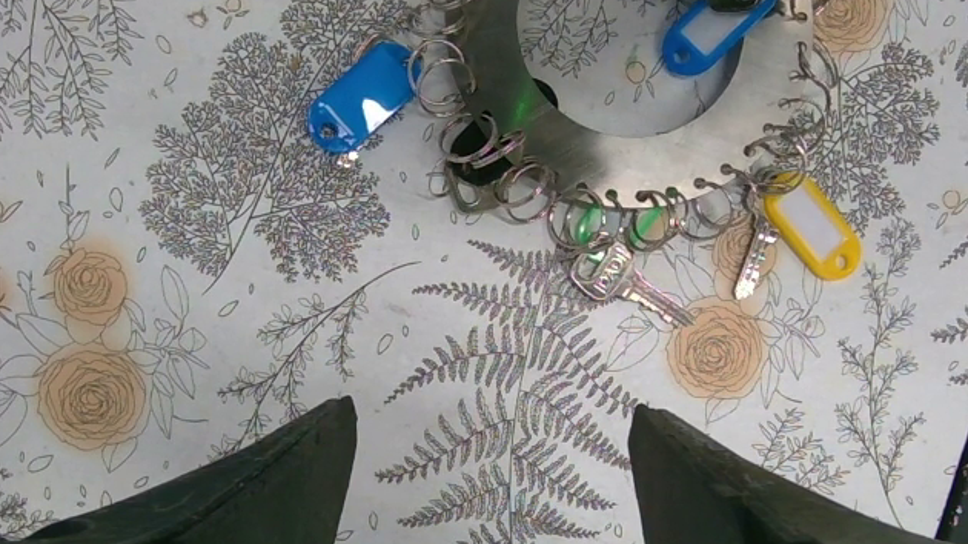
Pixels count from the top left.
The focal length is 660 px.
Taking the blue tag @ column 371, row 94 as reference, the yellow tag @ column 818, row 234 appears on the right side in the photo.
Vertical direction of the yellow tag @ column 818, row 234 from the blue tag @ column 371, row 94 in the frame: down
